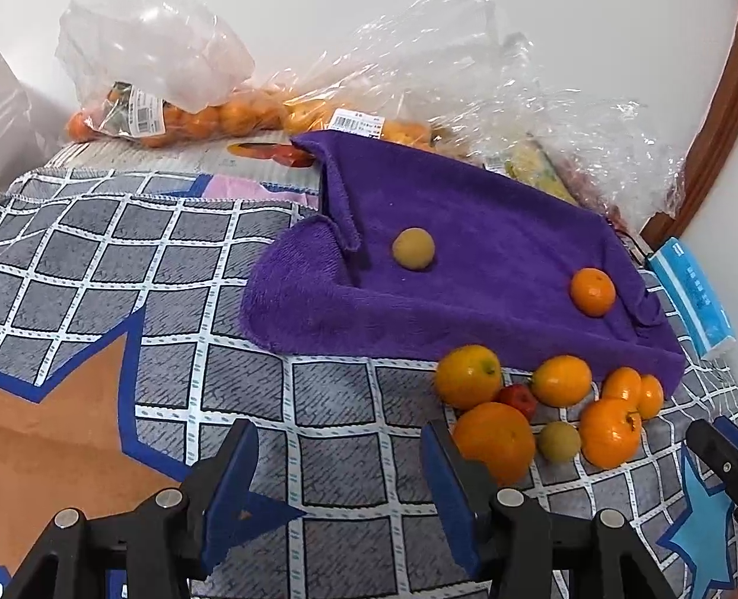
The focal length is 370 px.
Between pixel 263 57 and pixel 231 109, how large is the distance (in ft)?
0.348

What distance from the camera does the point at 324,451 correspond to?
14.3cm

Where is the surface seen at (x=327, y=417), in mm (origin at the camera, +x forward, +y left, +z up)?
(155, 18, -52)

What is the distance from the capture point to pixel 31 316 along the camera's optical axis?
5.39 inches

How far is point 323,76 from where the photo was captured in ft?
1.098

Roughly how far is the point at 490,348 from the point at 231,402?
13.5cm

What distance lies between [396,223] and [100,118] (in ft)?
0.964

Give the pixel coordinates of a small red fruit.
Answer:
(517, 399)

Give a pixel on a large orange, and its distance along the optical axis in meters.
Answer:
(493, 441), 0.140 meters

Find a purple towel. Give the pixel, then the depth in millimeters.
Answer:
(493, 219), 331 millimeters

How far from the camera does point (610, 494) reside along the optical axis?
162 millimetres

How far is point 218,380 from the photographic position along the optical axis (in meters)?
0.147

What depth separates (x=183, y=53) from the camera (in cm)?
19.7

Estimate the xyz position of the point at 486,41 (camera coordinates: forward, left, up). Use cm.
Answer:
(34.8, -14.9, 31.8)

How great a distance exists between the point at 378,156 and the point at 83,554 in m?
0.325

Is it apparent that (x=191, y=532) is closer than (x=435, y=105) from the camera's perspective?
Yes

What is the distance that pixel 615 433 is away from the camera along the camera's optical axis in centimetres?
16.0

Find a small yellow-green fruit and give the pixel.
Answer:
[413, 247]

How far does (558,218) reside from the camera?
35.7 cm

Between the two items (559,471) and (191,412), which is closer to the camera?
(191,412)
